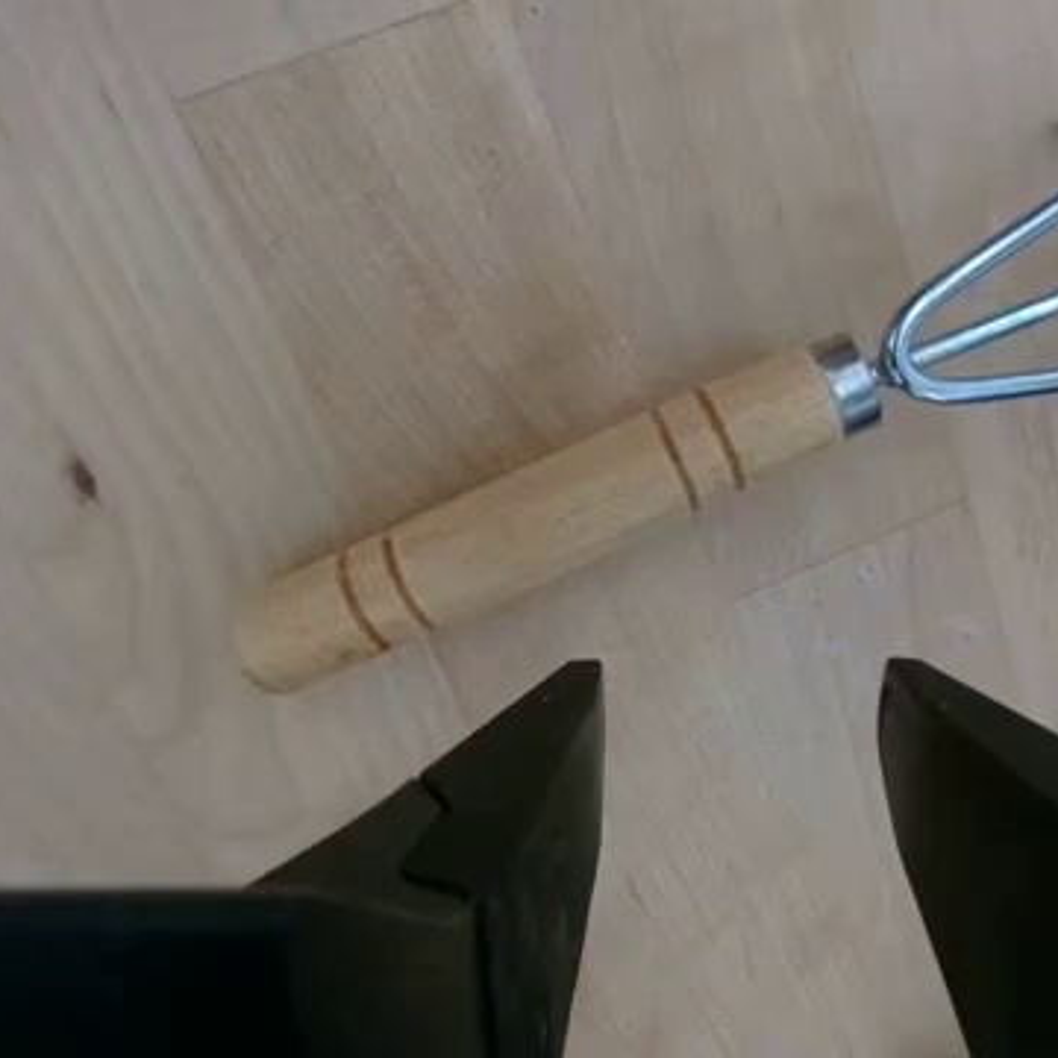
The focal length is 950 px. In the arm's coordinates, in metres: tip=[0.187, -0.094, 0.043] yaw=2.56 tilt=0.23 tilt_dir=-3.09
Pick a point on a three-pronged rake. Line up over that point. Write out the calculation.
Three-pronged rake: at (671, 486)
Going straight down, the gripper lands at: (652, 581)
Gap right in the image ≈ -0.002 m
Gap up in the image ≈ 0.019 m
Image right, in the arm's axes = (cos(yaw), sin(yaw)) = (cos(2.56), sin(2.56)) = (-0.836, 0.549)
Image up, in the arm's axes = (-sin(yaw), cos(yaw)) = (-0.549, -0.836)
Move = gap right * image right + gap up * image up = -0.002 * (-0.836, 0.549) + 0.019 * (-0.549, -0.836) = (-0.009, -0.017) m
New position = tip + move = (0.187, -0.094) + (-0.009, -0.017) = (0.178, -0.111) m
Distance to move = sqrt((-0.009)^2 + (-0.017)^2) = 0.019 m
Lined up before moving (within 0.02 m)? 0.019 < 0.02, so yes
